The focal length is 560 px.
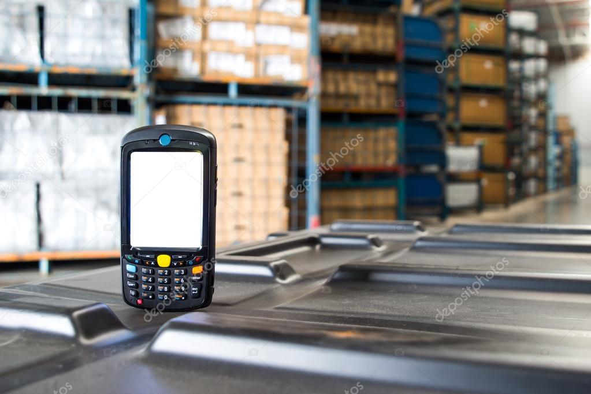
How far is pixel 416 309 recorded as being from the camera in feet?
2.81

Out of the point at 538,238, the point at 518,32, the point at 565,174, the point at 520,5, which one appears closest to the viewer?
the point at 538,238

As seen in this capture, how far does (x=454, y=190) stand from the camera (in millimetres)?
9266

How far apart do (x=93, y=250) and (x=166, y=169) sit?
3697 millimetres

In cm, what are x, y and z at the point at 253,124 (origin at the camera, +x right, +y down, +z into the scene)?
(-33, -58, 452)

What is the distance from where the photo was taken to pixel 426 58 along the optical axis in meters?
7.52

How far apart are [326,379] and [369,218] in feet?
19.7

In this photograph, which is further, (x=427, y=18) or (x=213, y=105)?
(x=427, y=18)

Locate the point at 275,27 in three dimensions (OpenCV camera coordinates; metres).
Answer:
(-0.16, -1.37, 4.55)

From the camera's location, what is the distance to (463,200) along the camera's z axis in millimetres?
9352

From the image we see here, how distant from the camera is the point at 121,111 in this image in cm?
507

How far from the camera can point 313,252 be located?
1.51 metres

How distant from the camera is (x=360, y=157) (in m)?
6.55

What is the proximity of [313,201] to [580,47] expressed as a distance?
22249 mm

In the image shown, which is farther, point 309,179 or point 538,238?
point 309,179

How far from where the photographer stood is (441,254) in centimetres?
145

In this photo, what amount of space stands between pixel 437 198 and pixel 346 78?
2.50 metres

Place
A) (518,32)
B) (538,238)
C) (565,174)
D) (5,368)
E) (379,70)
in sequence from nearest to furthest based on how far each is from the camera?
1. (5,368)
2. (538,238)
3. (379,70)
4. (518,32)
5. (565,174)

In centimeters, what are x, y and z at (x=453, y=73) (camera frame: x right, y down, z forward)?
(267, -209, 956)

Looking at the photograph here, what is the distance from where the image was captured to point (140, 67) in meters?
4.18

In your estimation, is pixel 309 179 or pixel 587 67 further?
pixel 587 67

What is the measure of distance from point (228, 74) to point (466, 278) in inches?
148

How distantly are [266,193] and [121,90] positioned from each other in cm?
143
